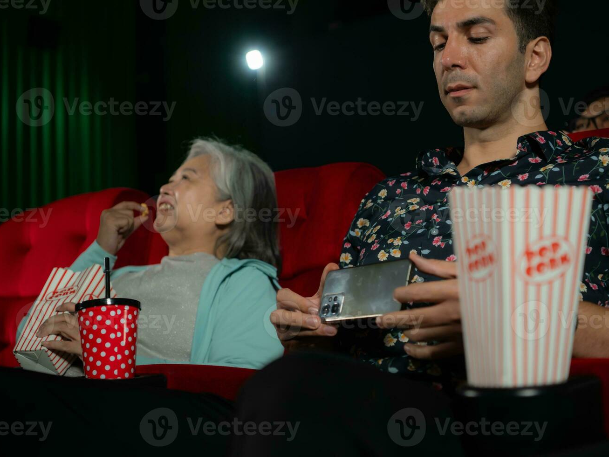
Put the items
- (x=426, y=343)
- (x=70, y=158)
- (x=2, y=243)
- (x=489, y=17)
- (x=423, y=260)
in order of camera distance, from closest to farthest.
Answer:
(x=423, y=260) → (x=426, y=343) → (x=489, y=17) → (x=2, y=243) → (x=70, y=158)

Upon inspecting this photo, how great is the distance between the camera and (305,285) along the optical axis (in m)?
1.67

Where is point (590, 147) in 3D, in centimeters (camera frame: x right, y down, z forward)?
(50, -14, 116)

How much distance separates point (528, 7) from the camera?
1.22 m

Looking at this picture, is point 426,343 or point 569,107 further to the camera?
point 569,107

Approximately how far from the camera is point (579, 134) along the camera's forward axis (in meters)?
1.34

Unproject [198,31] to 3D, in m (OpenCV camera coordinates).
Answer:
(-0.44, -0.82, 2.78)

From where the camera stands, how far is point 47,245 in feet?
7.37

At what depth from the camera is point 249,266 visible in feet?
5.59

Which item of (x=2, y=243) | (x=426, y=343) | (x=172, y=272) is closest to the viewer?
(x=426, y=343)

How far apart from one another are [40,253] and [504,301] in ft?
6.62

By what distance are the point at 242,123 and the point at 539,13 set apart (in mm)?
1494

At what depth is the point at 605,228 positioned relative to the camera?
103 centimetres

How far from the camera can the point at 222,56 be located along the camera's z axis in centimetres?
267

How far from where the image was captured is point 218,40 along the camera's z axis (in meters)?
2.69

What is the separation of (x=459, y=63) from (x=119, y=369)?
77cm

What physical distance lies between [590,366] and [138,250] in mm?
1712

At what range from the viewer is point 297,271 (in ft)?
5.80

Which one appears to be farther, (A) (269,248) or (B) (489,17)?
(A) (269,248)

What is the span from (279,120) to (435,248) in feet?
4.67

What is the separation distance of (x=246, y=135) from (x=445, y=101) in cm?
142

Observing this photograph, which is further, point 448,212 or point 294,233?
point 294,233

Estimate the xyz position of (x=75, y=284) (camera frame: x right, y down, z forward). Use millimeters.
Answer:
(-518, 127, 1517)
